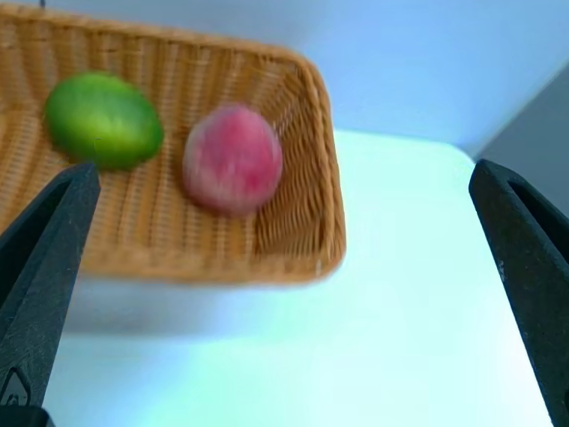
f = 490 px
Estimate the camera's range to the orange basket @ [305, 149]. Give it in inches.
13.6 in

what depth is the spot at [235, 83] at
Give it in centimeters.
37.6 cm

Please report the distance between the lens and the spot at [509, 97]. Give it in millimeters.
446 mm

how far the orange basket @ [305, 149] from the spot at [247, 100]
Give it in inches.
3.0 in

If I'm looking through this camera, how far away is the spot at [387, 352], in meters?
0.361 m

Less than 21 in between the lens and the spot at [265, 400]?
Yes

